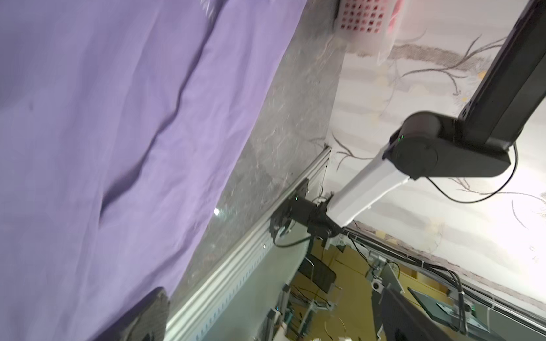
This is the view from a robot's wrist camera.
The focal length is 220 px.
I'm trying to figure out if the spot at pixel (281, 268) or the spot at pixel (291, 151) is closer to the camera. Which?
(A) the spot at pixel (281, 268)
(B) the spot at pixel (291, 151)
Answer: B
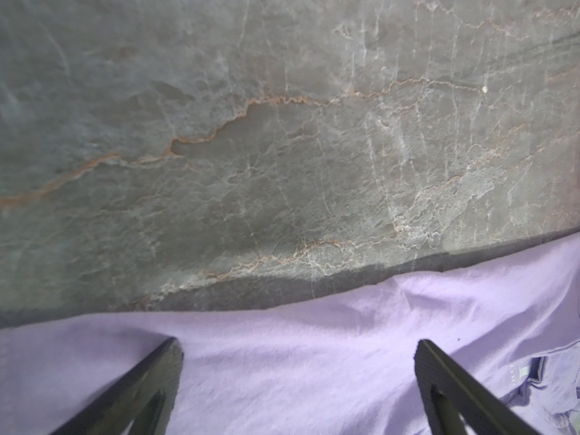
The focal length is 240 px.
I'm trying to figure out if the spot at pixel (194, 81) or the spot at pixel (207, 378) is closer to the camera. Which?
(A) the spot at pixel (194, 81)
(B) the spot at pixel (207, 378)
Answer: A
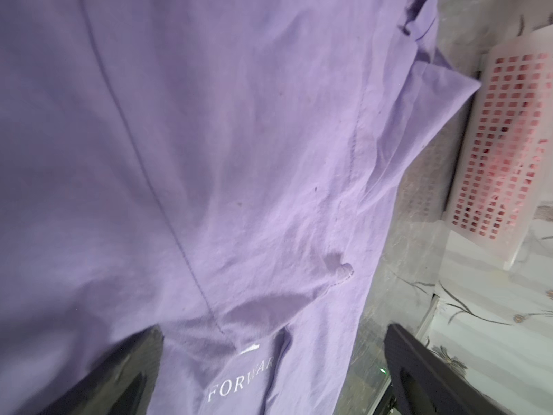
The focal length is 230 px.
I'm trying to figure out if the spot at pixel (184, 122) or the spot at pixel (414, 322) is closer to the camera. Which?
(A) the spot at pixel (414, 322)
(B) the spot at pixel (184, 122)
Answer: B
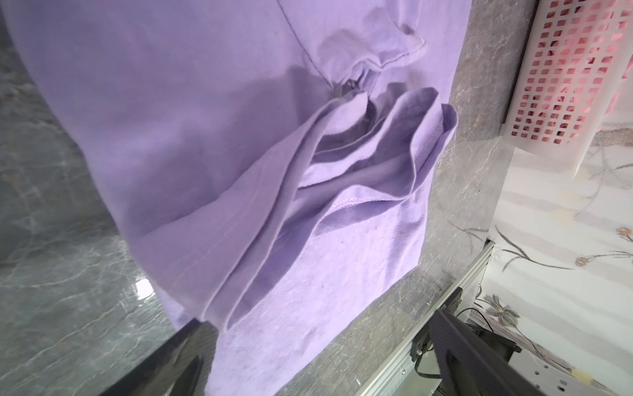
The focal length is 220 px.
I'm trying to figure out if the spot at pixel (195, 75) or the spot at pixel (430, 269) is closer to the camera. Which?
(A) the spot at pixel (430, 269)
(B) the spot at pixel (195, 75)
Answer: B
